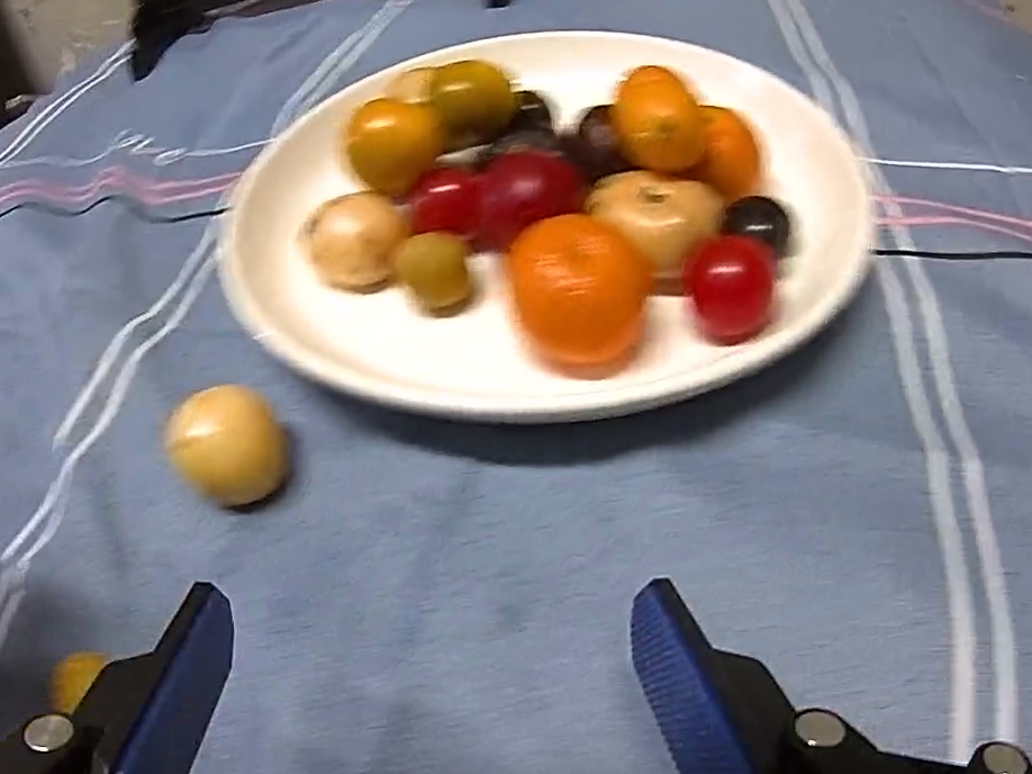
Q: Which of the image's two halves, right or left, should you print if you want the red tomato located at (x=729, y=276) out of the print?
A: left
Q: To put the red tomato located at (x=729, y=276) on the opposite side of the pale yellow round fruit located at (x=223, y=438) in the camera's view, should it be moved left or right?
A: left
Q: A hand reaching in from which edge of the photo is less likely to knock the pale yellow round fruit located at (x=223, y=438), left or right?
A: right
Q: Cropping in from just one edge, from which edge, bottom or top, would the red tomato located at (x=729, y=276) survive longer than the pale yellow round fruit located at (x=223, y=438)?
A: bottom
